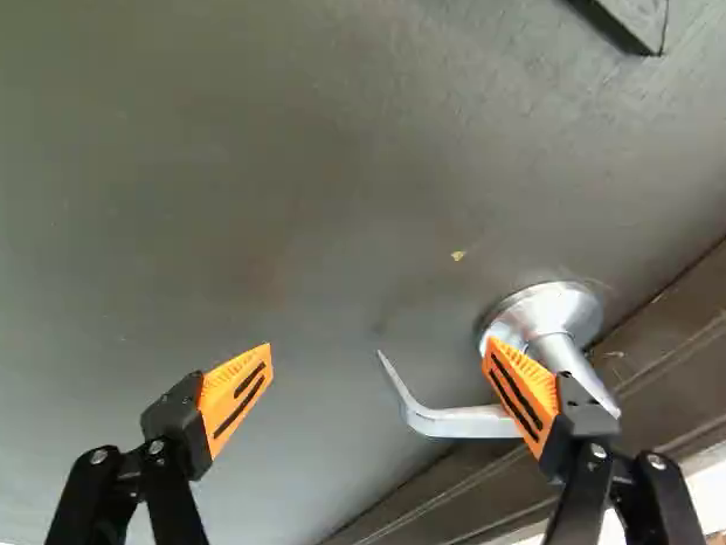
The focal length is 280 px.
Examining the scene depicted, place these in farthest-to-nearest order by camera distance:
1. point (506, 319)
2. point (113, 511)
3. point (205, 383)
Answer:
point (506, 319), point (205, 383), point (113, 511)

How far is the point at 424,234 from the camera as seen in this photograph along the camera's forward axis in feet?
0.511

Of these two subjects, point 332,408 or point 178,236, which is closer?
point 178,236

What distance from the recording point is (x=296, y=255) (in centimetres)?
16.0

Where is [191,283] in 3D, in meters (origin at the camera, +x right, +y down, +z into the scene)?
(-0.102, 0.007, 0.167)

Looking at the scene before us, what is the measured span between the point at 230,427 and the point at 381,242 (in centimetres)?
12.5

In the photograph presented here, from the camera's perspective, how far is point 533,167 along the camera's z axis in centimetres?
13.8

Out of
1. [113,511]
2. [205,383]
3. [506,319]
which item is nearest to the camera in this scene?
[113,511]

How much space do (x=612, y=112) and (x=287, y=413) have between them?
0.988ft

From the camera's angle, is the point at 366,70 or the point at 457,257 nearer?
the point at 366,70

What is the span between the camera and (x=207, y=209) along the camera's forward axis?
0.469 ft

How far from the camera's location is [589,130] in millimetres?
130

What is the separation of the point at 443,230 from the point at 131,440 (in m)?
0.347

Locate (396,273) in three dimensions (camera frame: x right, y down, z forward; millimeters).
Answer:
(21, 1, 170)

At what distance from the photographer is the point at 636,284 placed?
7.21 inches

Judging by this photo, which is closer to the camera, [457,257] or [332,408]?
[457,257]

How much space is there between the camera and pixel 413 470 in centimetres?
34.5

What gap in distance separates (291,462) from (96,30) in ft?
1.212

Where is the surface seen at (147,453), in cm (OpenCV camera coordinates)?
(-7.8, 6.6, 9.8)

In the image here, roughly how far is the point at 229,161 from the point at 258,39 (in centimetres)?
4.9

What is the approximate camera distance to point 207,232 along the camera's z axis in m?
0.150

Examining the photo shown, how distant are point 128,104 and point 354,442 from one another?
0.319 metres

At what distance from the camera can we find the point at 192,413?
0.111 m
